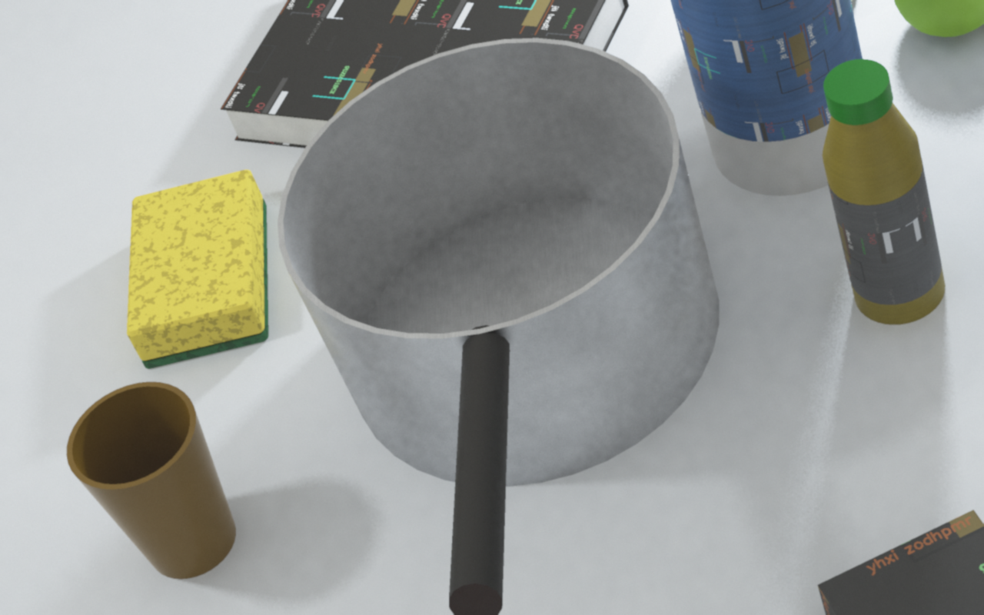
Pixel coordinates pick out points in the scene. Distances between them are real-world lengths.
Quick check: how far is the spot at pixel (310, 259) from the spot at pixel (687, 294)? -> 0.6 ft
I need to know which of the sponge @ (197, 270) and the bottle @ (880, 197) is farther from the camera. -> The sponge
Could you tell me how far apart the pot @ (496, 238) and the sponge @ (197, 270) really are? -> 0.5 ft
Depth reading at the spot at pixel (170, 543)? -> 3.9 ft
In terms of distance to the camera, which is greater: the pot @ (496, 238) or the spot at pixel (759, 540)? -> The pot @ (496, 238)
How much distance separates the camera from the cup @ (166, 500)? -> 3.8 ft
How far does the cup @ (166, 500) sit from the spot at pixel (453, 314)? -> 0.7 ft
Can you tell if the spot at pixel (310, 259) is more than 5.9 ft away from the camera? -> No
